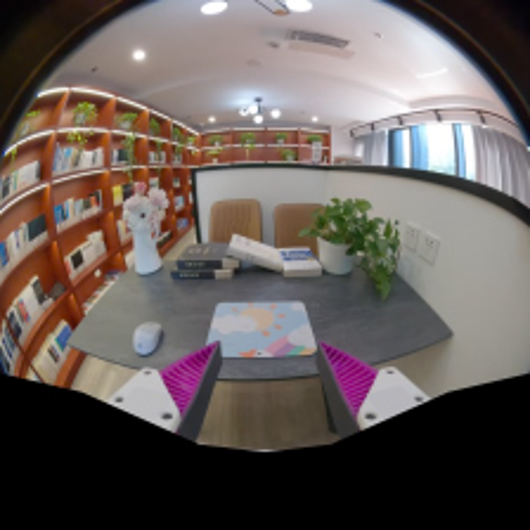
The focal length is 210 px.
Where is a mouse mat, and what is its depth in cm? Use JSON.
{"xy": [261, 330], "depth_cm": 50.2}
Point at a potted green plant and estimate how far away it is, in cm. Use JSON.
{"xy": [360, 237], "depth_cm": 64.3}
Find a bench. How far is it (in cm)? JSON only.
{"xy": [379, 320], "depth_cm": 51.0}
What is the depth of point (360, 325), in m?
0.50
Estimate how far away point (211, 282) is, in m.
0.71
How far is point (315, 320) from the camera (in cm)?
53.3
